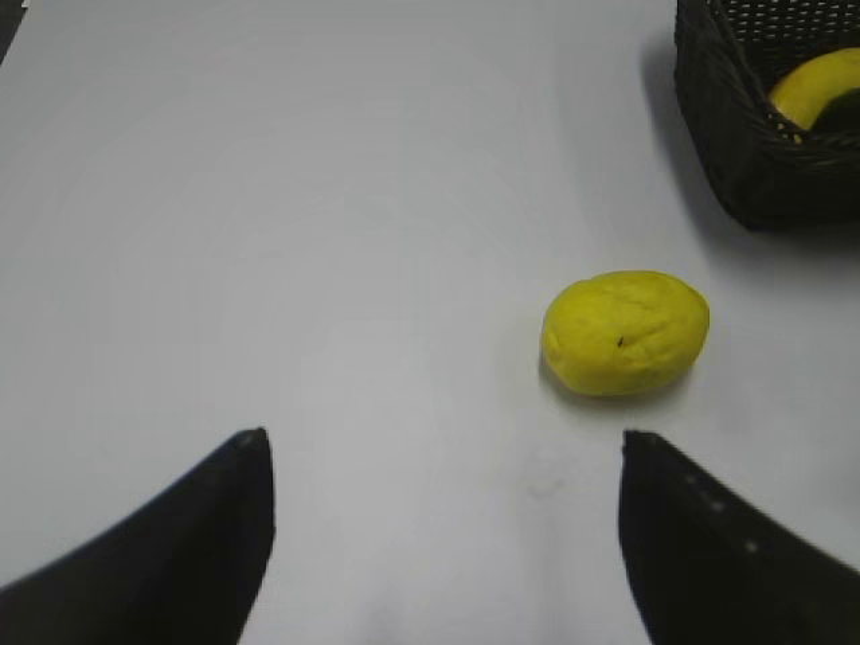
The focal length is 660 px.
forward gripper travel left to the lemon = 18.8 centimetres.
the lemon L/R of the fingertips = Right.
